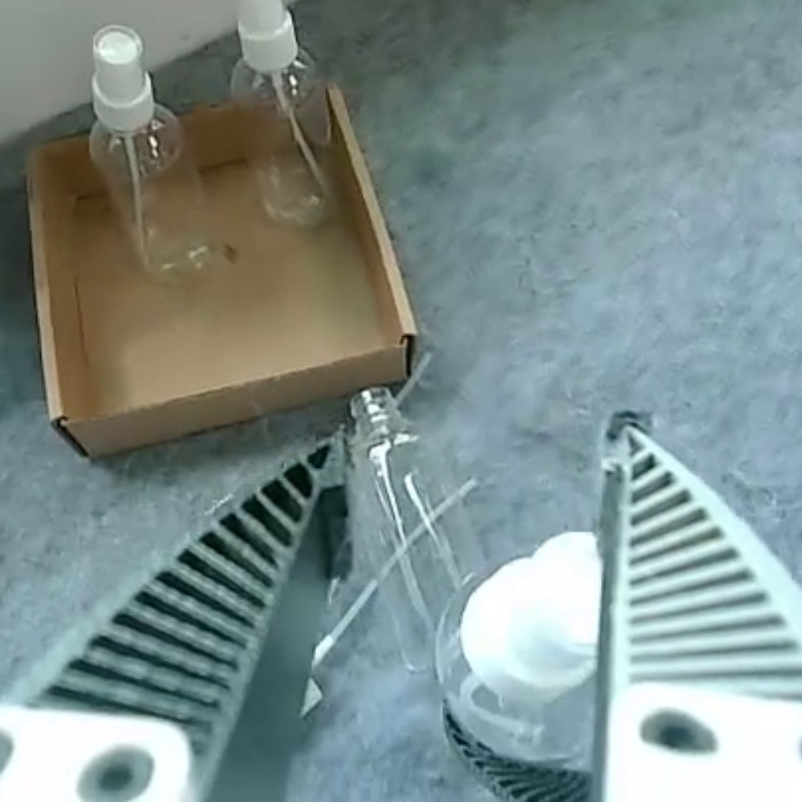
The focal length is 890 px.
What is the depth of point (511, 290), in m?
0.431
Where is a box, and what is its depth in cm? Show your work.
Position in the image: (72, 328)
Opposite edges: (37, 309), (385, 224)
Span in pixels = sqrt((385 - 37)^2 + (309 - 224)^2) = 358 px
True span: about 15.5 cm
Depth = focal length * true span / span in pixels = 890 * 15.5 / 358 = 38.5 cm
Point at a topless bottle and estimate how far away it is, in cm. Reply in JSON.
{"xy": [390, 507], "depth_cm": 38.1}
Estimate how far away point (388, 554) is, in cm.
37.2
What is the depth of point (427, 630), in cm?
35.7
